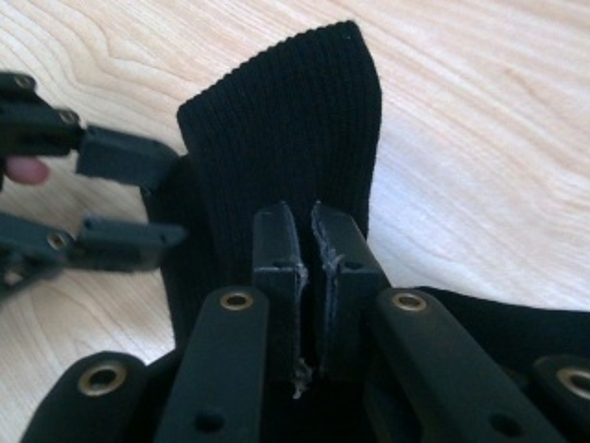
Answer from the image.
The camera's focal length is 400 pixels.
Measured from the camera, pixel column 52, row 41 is 25cm away.
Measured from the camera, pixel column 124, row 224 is 15cm away.
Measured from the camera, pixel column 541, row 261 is 17cm away.
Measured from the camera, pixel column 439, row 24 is 22cm away.
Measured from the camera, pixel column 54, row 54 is 24cm away.
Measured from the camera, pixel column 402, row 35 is 22cm away.
